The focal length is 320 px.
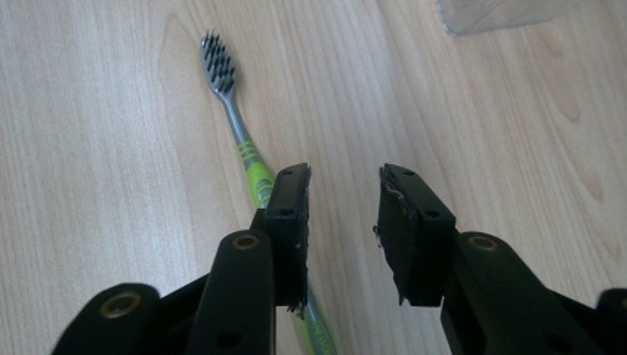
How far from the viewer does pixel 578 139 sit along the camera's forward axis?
0.196m

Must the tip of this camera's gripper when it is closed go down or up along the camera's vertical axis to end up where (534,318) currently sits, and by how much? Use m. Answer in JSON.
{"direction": "down", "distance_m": 0.016}

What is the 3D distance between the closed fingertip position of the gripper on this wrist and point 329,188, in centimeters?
5.6

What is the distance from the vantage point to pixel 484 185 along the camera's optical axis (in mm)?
183

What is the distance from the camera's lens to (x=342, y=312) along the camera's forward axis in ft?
0.535

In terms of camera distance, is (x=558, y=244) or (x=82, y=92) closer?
(x=82, y=92)

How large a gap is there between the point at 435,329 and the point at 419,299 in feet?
0.368

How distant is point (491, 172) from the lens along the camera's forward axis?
18.4cm

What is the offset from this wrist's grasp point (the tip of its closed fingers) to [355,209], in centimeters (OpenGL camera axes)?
(1.4, -1.0, -5.7)

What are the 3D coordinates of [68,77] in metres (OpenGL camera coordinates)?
(-0.119, 0.048, -0.155)

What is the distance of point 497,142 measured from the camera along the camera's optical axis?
187 millimetres

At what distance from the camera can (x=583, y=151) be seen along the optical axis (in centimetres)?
19.6

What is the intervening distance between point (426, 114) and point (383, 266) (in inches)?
3.47

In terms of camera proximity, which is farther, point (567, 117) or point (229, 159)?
point (567, 117)

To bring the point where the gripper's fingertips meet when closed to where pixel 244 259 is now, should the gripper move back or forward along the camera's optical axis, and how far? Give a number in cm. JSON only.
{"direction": "back", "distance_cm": 4.7}

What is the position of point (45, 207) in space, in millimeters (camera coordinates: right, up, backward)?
(-124, -14, -147)

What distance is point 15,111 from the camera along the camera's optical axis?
0.150 m

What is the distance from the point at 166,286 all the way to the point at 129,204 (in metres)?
0.043

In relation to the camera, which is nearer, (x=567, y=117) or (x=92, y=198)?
(x=92, y=198)

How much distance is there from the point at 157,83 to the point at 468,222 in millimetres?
181

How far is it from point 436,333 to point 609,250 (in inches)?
4.76

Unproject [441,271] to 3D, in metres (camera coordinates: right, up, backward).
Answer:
(0.030, -0.022, -0.075)

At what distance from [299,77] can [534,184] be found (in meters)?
0.150

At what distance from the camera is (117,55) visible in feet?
0.524

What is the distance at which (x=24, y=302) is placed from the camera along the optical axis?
142 millimetres
